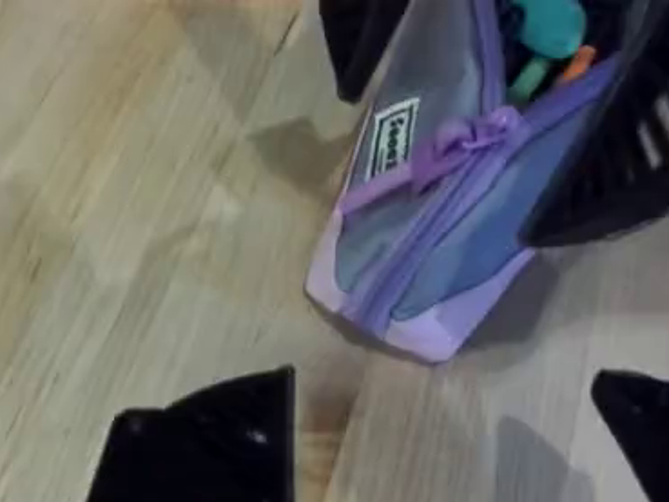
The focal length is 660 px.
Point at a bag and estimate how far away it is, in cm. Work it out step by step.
Location: (421, 256)
Opposite edges: (379, 337), (503, 59)
Span in pixels = sqrt((503 - 379)**2 + (337 - 59)**2) = 304 px
Actual span ~ 10.8 cm
Depth = focal length * actual span / span in pixels = 660 * 10.8 / 304 = 23.4 cm
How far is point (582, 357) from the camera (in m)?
0.291
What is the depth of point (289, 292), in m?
0.288
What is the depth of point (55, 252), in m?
0.284
